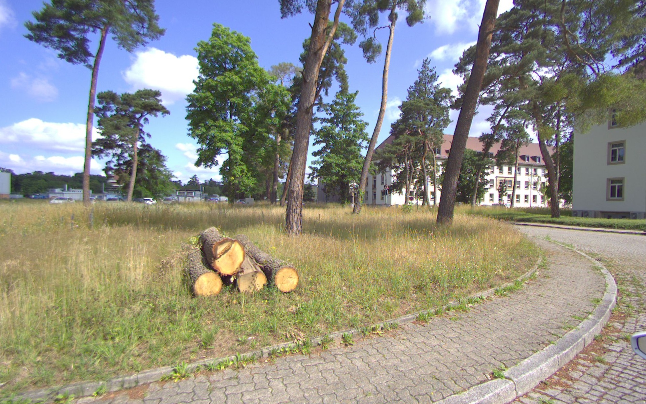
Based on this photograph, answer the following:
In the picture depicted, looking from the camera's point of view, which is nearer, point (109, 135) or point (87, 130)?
point (87, 130)

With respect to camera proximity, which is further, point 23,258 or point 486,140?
point 486,140

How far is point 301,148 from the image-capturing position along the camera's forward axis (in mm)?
9268

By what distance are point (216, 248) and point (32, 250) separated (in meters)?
2.69

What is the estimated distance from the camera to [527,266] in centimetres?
701

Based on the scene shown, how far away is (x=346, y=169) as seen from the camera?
116ft

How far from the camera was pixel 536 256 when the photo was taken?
849 cm

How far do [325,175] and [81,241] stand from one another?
29485 millimetres

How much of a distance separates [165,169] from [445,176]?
6130 centimetres

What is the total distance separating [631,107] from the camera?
989 cm

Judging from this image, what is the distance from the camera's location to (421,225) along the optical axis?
1152cm

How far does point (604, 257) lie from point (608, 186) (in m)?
35.8

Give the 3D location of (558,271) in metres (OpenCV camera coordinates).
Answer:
(5.02, 1.38, 7.14)

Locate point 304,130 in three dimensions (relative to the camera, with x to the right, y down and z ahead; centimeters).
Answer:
(-59, -200, 932)

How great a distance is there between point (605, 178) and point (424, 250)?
38585mm

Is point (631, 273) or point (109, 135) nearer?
point (631, 273)

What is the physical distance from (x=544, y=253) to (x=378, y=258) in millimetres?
6331

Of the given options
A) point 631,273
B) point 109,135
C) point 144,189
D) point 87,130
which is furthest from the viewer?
point 144,189

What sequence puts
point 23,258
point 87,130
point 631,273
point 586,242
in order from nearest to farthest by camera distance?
point 23,258 < point 631,273 < point 586,242 < point 87,130

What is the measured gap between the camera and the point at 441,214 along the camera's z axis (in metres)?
12.5

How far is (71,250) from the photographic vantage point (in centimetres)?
477

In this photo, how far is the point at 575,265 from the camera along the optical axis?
790 cm

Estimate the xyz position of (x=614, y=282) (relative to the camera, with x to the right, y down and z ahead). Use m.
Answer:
(5.80, 1.50, 6.64)
